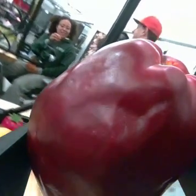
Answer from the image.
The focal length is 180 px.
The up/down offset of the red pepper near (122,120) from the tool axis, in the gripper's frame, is 3.0cm up.
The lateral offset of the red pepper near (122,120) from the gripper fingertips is 0.2cm to the right.
